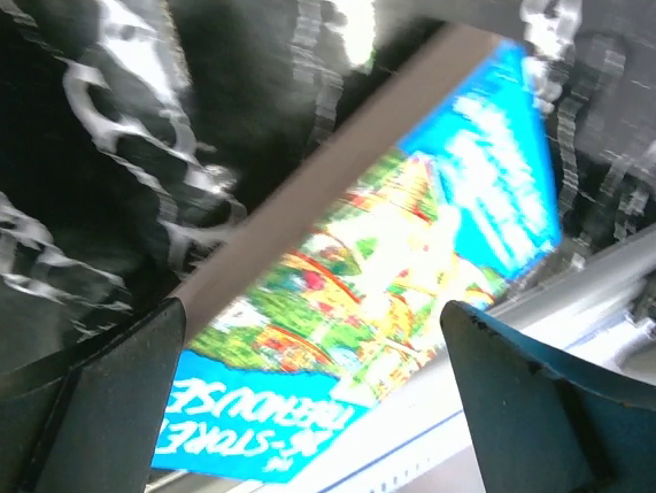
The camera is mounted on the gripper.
Which one is farther, camera-wise: the spot at pixel (429, 354) or the blue book at (413, 255)? The spot at pixel (429, 354).
Which one is farther, camera-wise: the spot at pixel (345, 98) or the spot at pixel (354, 308)? The spot at pixel (354, 308).
Which one is farther, camera-wise: the spot at pixel (423, 482) or the spot at pixel (97, 180)? The spot at pixel (423, 482).
Which one is farther, camera-wise: the spot at pixel (588, 1) or the spot at pixel (594, 378)? The spot at pixel (588, 1).
